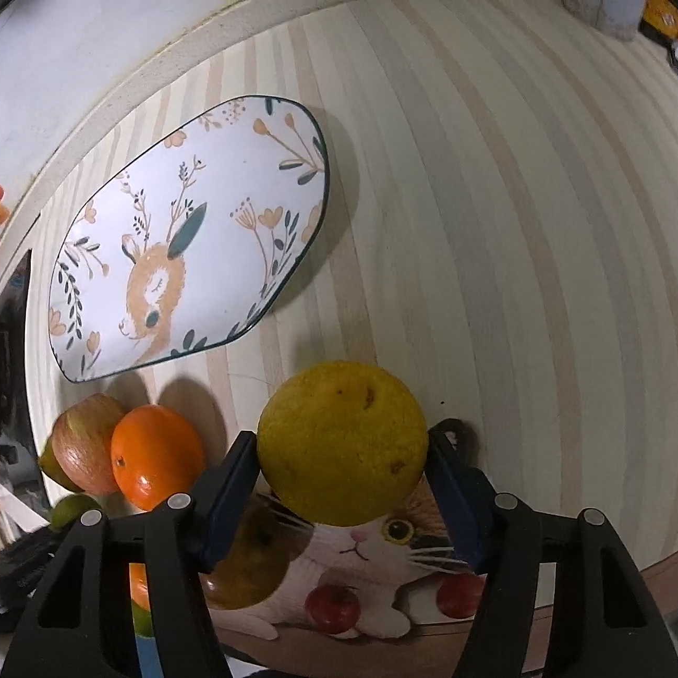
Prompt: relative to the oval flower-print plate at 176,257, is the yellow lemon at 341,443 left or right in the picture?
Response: Right.

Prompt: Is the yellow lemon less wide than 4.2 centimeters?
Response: No.

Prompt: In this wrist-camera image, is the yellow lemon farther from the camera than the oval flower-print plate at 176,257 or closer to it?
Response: Closer.

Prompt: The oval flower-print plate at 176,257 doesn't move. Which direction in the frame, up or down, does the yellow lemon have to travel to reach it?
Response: Up.

